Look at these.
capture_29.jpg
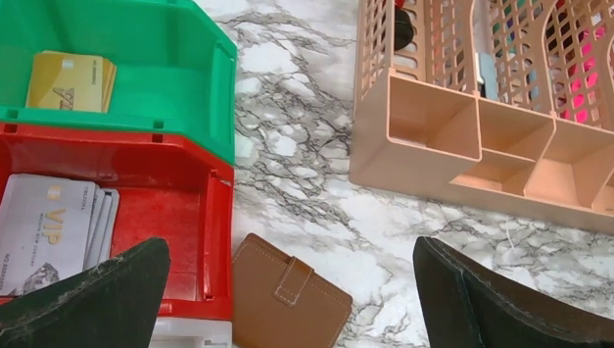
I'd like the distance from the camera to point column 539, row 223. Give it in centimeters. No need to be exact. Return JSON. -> {"value_cm": 44}
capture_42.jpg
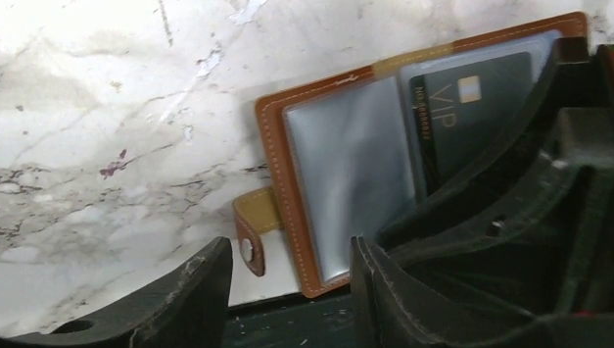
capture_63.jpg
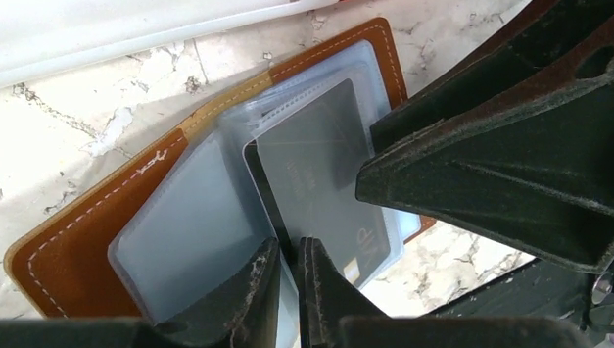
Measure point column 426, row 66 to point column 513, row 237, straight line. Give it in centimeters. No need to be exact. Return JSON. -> {"value_cm": 9}
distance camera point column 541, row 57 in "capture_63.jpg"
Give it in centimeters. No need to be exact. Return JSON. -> {"value_cm": 13}
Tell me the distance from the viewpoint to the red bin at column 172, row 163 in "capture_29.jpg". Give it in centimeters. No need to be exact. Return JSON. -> {"value_cm": 31}
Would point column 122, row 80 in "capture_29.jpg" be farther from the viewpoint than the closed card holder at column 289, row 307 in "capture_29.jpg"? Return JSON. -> {"value": true}
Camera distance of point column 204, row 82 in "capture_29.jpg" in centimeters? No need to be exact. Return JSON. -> {"value_cm": 40}
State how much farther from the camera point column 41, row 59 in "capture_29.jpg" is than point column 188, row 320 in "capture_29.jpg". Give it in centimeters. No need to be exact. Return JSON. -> {"value_cm": 10}
